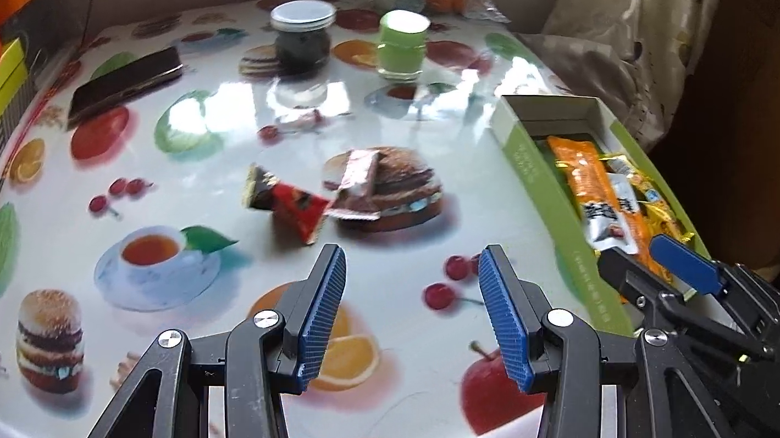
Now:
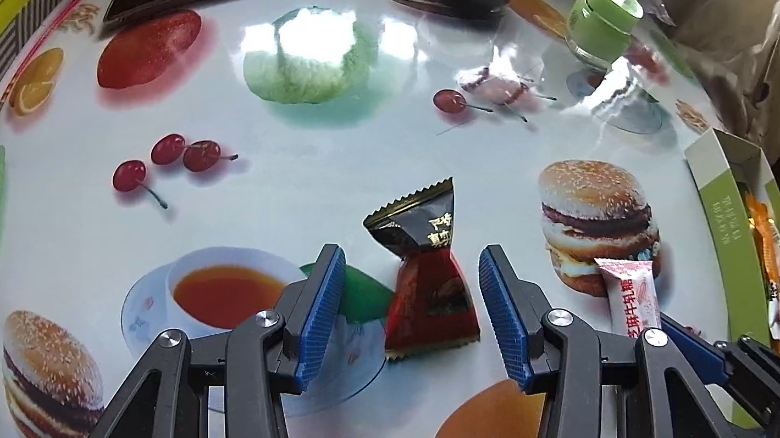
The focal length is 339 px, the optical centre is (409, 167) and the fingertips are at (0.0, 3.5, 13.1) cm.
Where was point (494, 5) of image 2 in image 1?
[317, 58]
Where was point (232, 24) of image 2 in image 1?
[147, 111]
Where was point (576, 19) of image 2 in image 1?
[379, 49]
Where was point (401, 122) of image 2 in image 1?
[236, 150]
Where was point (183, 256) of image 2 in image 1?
[126, 236]
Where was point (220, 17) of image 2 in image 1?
[139, 107]
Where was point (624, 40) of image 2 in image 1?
[417, 53]
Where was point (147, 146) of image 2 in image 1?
[106, 186]
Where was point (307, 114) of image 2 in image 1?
[188, 156]
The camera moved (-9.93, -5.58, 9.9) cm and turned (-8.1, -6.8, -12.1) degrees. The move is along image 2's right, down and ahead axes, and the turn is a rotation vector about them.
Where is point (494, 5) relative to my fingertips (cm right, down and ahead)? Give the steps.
Match in image 1: (317, 58)
Lens distortion: too large to triangulate
Depth ≈ 24.6 cm
Right of the camera ≈ 6.9 cm
Down from the camera ≈ -13.2 cm
From the fingertips = (right, down, depth) - fingertips = (6.9, -13.2, 24.6) - (0.0, 3.5, 13.1) = (6.9, -16.7, 11.5) cm
Between the fingers? no
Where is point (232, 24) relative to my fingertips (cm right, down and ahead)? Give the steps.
Match in image 1: (147, 111)
Lens distortion: too large to triangulate
Depth ≈ 18.7 cm
Right of the camera ≈ -11.7 cm
Down from the camera ≈ -9.5 cm
From the fingertips = (right, down, depth) - fingertips = (-11.7, -9.5, 18.7) - (0.0, 3.5, 13.1) = (-11.7, -13.0, 5.6) cm
Between the fingers? no
